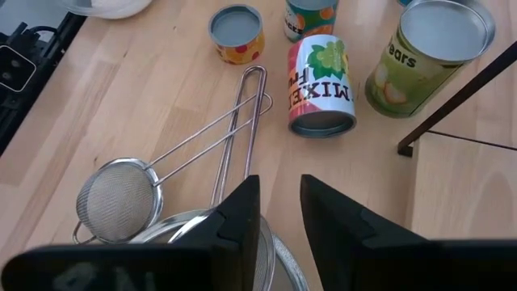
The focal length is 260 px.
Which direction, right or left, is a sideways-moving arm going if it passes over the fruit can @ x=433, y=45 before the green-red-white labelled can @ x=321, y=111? left
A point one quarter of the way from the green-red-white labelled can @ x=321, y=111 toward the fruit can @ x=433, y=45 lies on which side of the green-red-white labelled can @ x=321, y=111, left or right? right
